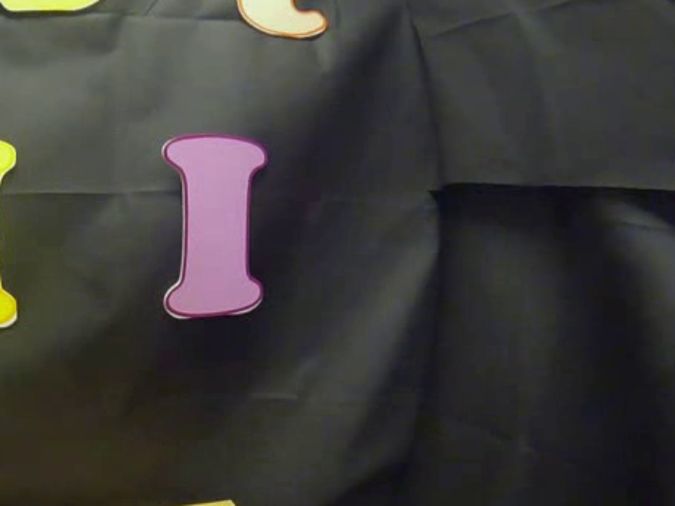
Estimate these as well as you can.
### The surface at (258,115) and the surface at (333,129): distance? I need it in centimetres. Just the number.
16.5

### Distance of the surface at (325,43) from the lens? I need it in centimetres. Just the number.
96.3

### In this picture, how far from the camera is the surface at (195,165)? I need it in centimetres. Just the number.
78.2

